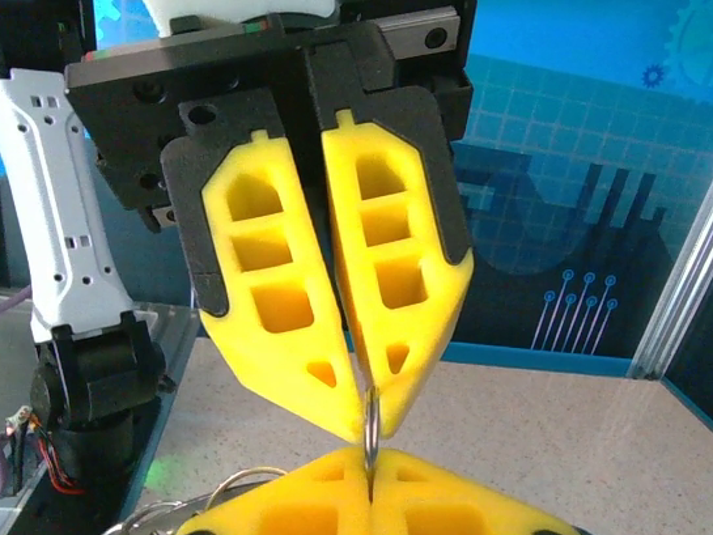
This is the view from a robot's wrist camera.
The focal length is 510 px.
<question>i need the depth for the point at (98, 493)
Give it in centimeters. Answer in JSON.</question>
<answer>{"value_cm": 41.8}</answer>
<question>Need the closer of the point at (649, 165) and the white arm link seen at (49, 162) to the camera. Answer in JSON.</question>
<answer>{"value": "white arm link seen at (49, 162)"}</answer>
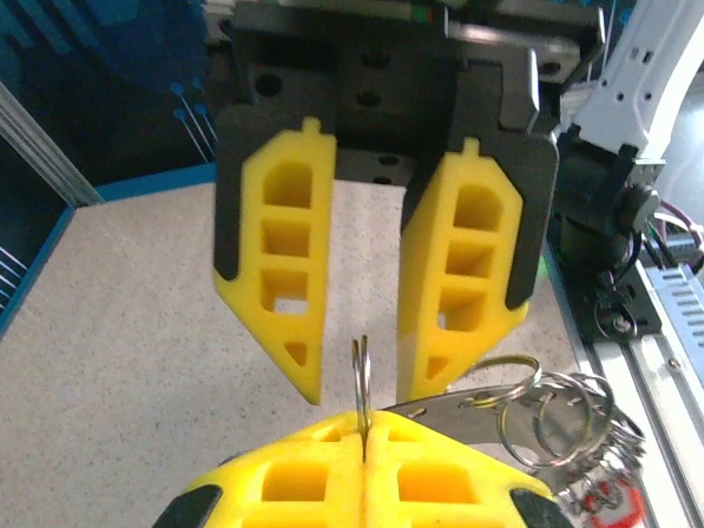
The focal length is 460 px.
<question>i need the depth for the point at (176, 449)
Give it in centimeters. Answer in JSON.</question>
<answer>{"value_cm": 45.2}</answer>
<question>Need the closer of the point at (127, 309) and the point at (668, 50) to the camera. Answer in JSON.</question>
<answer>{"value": "point at (668, 50)"}</answer>
